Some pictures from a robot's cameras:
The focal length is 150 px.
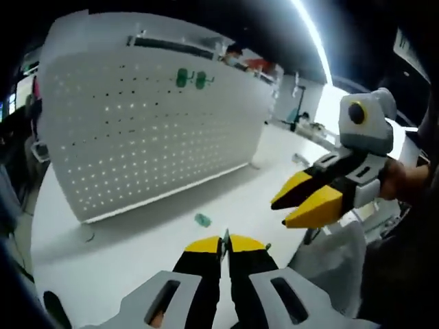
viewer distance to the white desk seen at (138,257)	22.0 centimetres
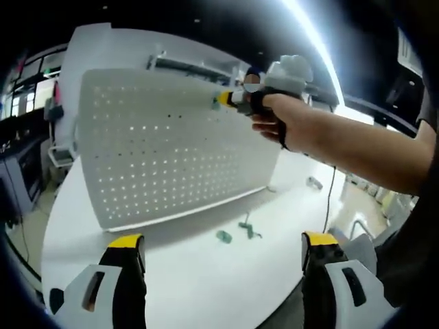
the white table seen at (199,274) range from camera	24.6 centimetres
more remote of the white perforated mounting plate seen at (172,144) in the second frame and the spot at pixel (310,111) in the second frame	The white perforated mounting plate seen at (172,144) in the second frame
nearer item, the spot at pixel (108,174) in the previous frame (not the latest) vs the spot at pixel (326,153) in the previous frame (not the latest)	The spot at pixel (108,174) in the previous frame (not the latest)
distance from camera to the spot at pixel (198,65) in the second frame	196.5 centimetres
